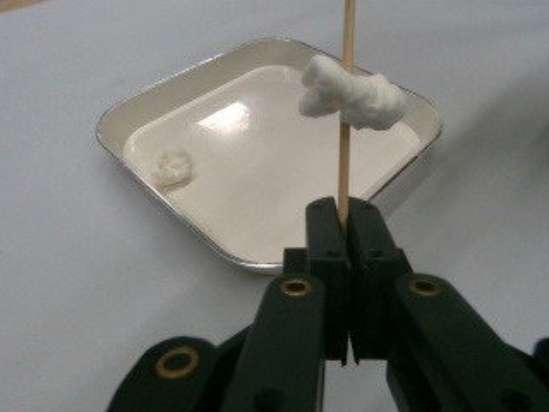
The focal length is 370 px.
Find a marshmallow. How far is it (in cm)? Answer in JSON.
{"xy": [172, 165], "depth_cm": 18.9}
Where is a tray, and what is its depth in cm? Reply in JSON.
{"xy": [218, 110], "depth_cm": 23.6}
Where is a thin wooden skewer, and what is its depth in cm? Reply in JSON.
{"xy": [343, 203], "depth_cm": 10.1}
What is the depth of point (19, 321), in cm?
14.8
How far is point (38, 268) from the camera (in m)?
0.163
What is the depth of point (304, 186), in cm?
19.5
